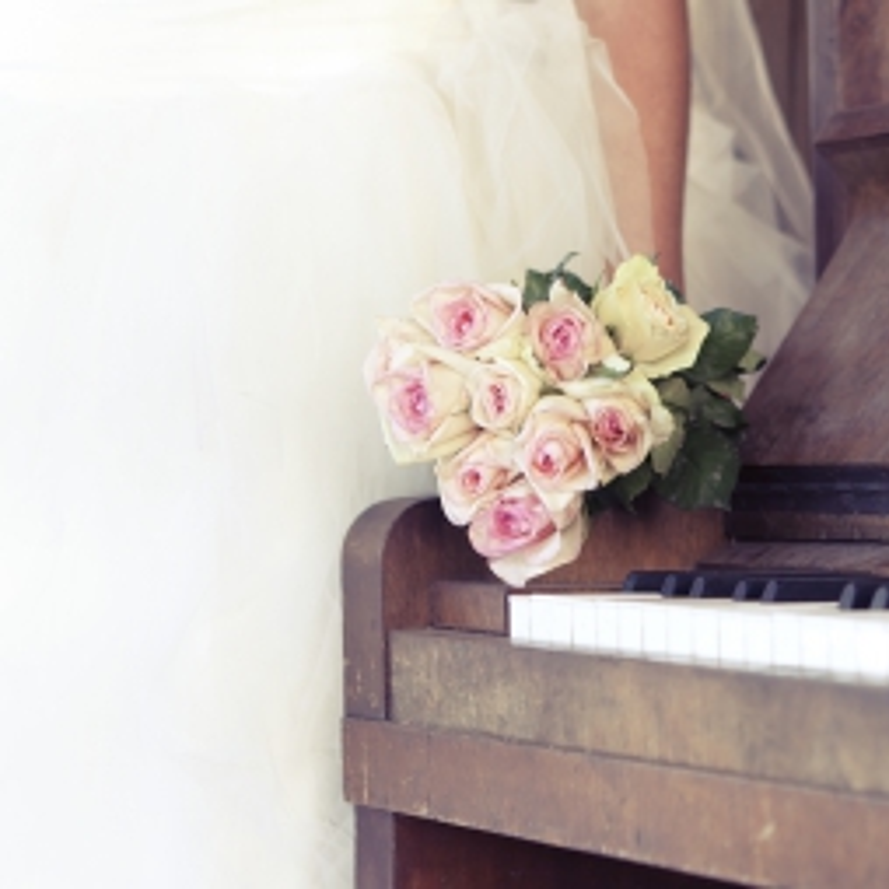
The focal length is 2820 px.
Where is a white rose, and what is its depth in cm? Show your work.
Location: (649, 320)
Endpoints: (614, 274), (687, 365)
Apparent span = sqrt((687 - 614)^2 + (365 - 274)^2) = 117 px
Physical span ≈ 7.2 cm
Depth = focal length * physical span / apparent span = 2820 * 7.2 / 117 = 173.5 cm
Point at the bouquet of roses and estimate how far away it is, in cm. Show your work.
Location: (561, 404)
Endpoints: (383, 418), (743, 390)
Apparent span = sqrt((743 - 383)^2 + (418 - 390)^2) = 361 px
Physical span ≈ 21.8 cm
Depth = focal length * physical span / apparent span = 2820 * 21.8 / 361 = 170.3 cm
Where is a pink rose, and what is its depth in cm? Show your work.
Location: (526, 533)
Endpoints: (470, 533), (586, 530)
Apparent span = sqrt((586 - 470)^2 + (533 - 530)^2) = 116 px
Physical span ≈ 6.8 cm
Depth = focal length * physical span / apparent span = 2820 * 6.8 / 116 = 165.3 cm
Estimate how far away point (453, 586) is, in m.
1.689
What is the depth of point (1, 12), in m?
1.701
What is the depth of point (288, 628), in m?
1.719
